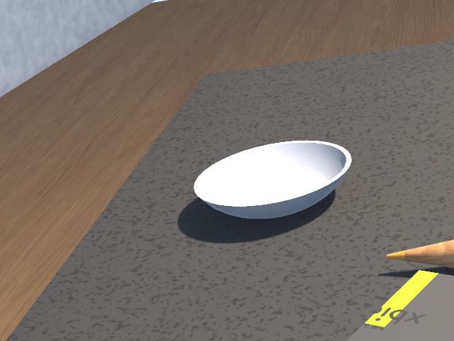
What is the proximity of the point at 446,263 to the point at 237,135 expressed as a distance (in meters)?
0.28

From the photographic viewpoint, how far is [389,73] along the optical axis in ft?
2.56

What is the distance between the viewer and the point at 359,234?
1.738 feet

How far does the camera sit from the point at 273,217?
0.56 meters

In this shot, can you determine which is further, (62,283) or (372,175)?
(372,175)

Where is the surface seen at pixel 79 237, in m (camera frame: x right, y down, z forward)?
(-0.383, 0.174, 2.591)

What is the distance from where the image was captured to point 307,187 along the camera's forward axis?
0.59 m

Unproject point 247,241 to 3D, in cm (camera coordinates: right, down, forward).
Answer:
(1.1, 3.9, 55.1)

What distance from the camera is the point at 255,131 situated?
2.359 ft

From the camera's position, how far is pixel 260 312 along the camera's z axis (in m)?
0.47

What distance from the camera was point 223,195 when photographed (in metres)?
0.60

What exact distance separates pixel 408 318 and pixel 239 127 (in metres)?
0.37

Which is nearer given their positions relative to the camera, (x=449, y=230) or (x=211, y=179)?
(x=449, y=230)

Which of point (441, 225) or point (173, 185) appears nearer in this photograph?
point (441, 225)

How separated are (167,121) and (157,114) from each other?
0.366ft

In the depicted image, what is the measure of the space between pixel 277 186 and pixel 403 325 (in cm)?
23.7

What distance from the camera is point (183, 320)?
0.48m

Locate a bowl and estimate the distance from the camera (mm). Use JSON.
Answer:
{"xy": [274, 178], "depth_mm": 616}
